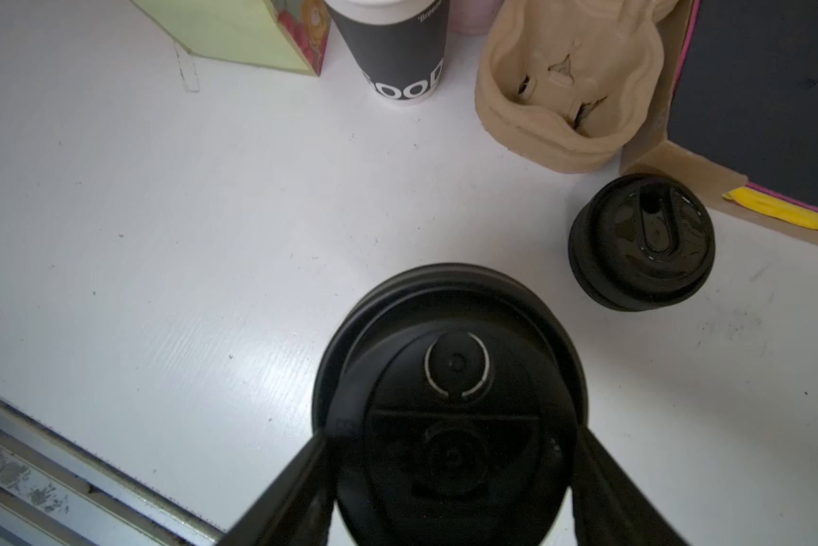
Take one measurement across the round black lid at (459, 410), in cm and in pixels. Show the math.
Actual size ≈ 8.3 cm
Endpoints: (312, 410), (587, 410)
Size in the image = 587 - 312 = 275 px
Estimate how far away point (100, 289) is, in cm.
24.5
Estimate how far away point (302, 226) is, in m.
0.255
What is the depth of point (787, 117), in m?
0.220
